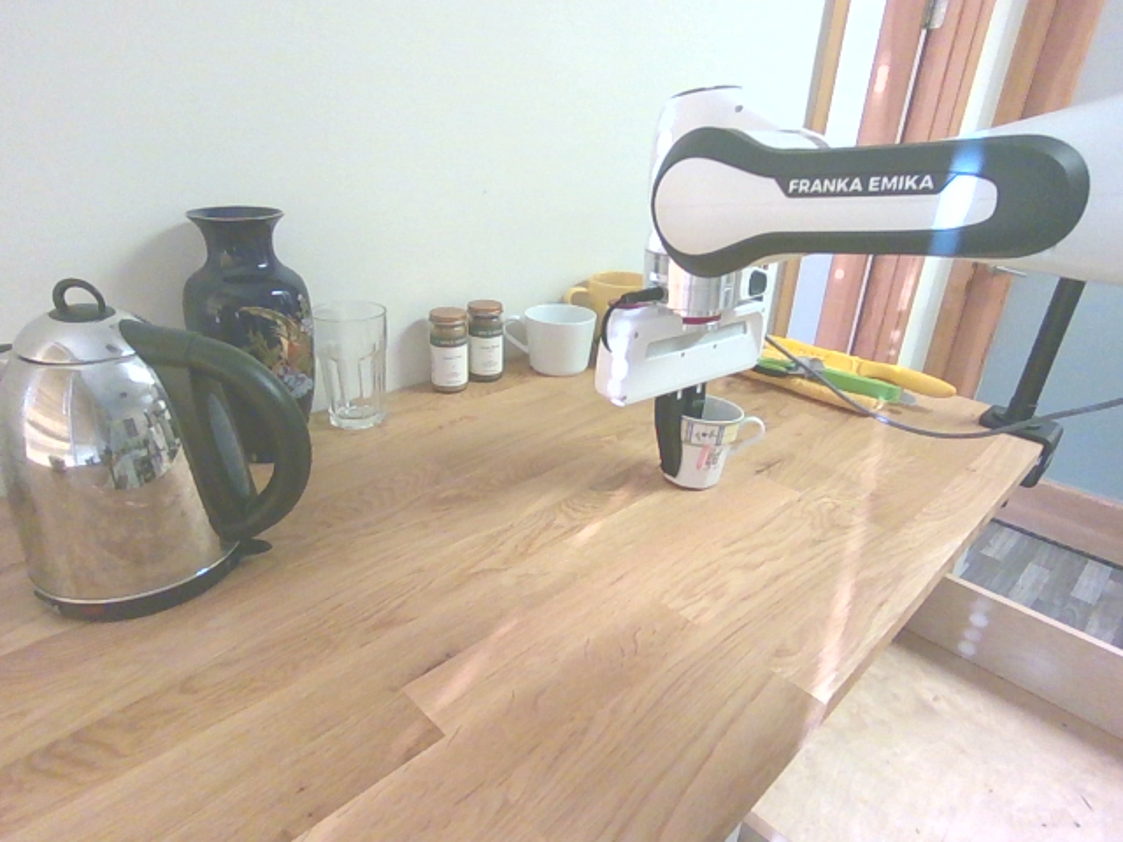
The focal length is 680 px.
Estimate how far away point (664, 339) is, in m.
0.61
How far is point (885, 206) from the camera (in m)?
0.38
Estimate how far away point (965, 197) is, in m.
0.36
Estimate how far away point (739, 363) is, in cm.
68.1
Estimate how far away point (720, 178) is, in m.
0.43
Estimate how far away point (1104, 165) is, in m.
0.33
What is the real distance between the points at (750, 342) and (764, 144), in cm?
26.7
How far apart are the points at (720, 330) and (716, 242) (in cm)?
20.8
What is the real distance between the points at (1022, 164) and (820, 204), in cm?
10.0
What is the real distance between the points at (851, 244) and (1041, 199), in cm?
9.3
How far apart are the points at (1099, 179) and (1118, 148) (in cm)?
1.6
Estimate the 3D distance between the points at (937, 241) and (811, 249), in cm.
7.0
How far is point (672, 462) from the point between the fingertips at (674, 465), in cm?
1.7
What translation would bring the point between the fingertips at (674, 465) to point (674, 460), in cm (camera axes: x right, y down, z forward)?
-0.3, -0.7, -1.9
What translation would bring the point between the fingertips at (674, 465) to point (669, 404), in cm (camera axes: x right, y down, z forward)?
-1.3, -6.2, -4.8
